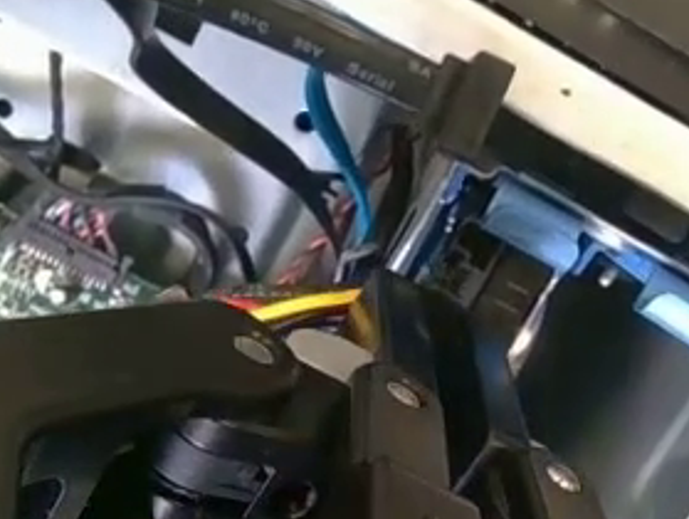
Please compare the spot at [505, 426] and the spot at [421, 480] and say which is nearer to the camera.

the spot at [421, 480]

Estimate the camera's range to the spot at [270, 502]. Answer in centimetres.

about 10.7cm

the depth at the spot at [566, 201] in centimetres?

about 16.6cm

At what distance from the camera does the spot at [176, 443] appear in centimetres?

about 10.1cm

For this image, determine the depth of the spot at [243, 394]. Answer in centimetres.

about 10.7cm

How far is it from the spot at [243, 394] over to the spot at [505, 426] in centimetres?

about 3.9cm

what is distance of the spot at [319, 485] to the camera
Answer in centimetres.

about 10.6cm

